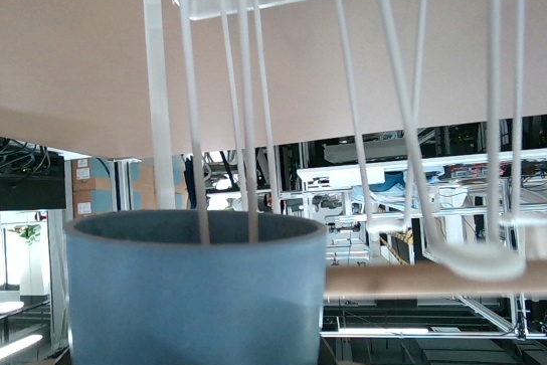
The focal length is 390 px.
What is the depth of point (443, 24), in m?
0.315
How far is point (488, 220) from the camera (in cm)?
18.0
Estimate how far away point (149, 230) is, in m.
0.144
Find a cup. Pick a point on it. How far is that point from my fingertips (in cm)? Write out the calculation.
Where the fingertips would meet: pixel (203, 346), depth: about 16.4 cm
Cup: pixel (195, 336), depth: about 8.2 cm
Forward = object depth - fingertip depth = 8.2 - 16.4 = -8.2 cm
Right of the fingertips: about 0.3 cm
Down from the fingertips: about -3.3 cm
Distance = sqrt(forward^2 + right^2 + down^2) = sqrt((-8.2)^2 + 0.3^2 + (-3.3)^2) = 8.8 cm
